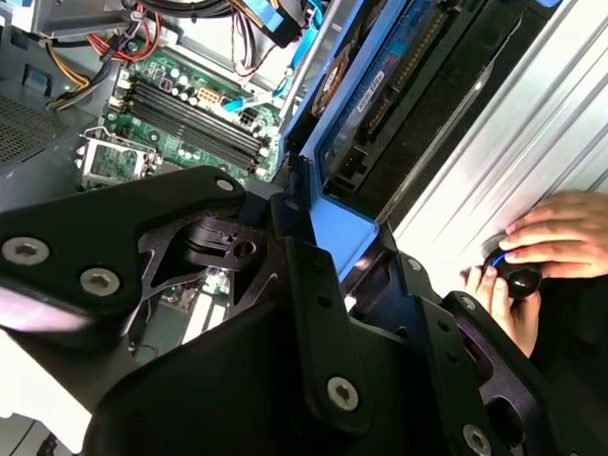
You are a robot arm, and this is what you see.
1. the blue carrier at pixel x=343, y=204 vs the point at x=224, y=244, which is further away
blue carrier at pixel x=343, y=204
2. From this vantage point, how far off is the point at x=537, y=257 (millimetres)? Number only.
433
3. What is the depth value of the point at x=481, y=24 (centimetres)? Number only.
11.8
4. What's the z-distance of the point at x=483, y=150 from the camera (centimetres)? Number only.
42.7
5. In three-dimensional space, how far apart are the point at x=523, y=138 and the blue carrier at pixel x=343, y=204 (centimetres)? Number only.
36.4
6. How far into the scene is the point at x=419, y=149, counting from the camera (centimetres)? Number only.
13.5
